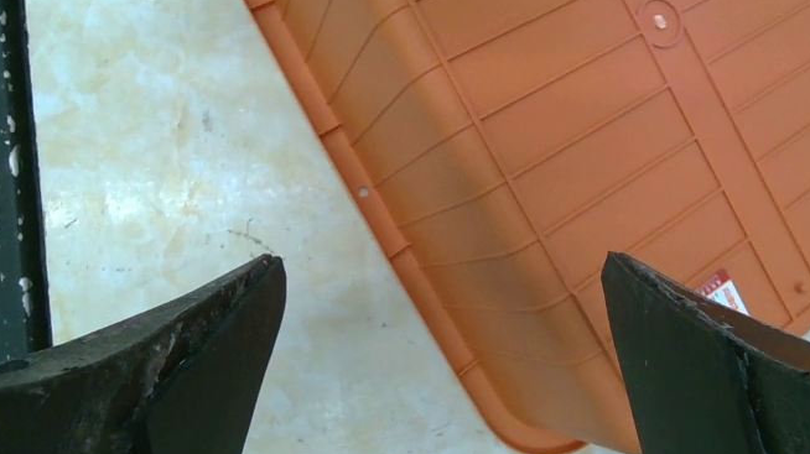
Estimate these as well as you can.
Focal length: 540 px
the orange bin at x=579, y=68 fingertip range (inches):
5
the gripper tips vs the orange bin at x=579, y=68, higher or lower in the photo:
lower
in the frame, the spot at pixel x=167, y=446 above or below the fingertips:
below
